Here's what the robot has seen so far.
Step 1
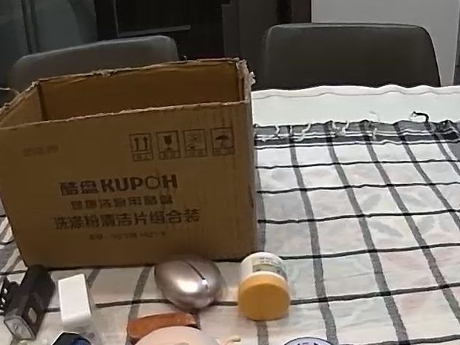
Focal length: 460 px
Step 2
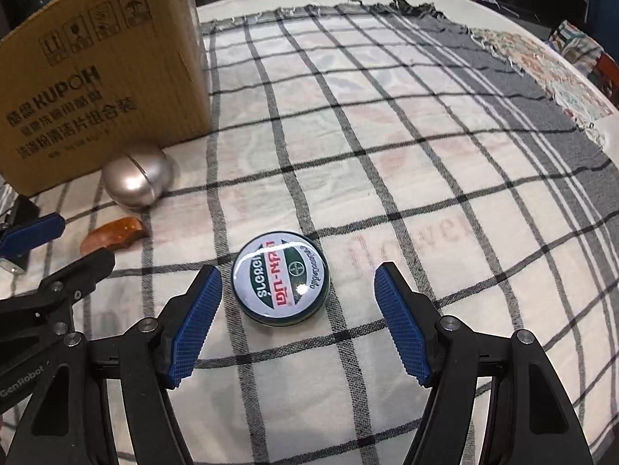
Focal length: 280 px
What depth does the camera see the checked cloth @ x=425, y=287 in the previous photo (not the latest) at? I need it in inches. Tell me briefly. That's 14.8 inches.
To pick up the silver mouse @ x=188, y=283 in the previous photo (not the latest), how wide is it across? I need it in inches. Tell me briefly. 2.2 inches wide.
